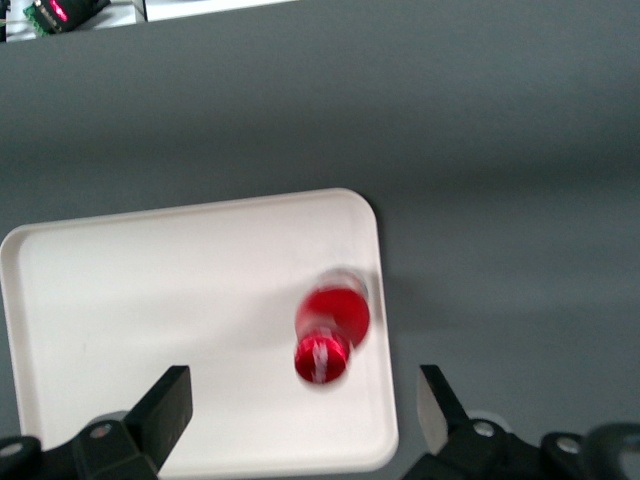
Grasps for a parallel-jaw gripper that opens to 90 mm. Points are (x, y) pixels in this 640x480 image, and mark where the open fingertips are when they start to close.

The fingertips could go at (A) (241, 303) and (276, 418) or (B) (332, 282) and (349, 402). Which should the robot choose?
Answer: B

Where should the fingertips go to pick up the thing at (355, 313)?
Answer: [[282, 322], [370, 340]]

